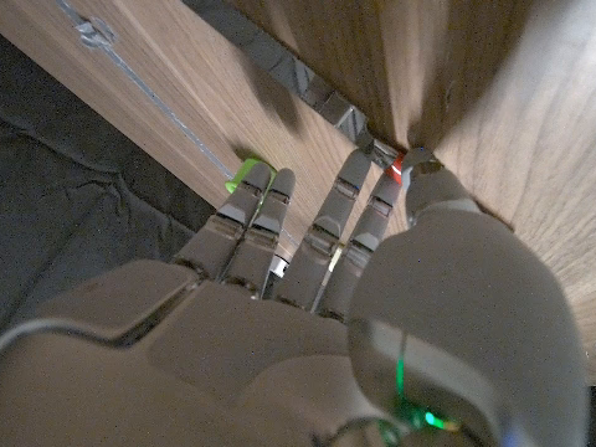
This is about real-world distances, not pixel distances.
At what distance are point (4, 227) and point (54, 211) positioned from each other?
5.8cm

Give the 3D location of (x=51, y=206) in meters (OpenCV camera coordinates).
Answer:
(-0.389, -0.023, 0.473)

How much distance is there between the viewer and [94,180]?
512 millimetres

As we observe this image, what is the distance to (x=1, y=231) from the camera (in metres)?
0.436

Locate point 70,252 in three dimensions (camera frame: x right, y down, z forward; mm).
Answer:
(-385, 47, 502)

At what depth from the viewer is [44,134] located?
18.17 inches

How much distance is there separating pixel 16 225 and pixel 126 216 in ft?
0.473

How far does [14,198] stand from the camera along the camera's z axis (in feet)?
1.451

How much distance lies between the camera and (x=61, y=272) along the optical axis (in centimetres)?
49.8

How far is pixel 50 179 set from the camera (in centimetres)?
46.9

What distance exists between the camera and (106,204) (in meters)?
0.529

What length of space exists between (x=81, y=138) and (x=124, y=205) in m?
0.120

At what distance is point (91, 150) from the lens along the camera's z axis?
50.7 centimetres

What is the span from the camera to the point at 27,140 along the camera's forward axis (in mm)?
450

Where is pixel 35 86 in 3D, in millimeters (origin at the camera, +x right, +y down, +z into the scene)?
(-391, -189, 455)
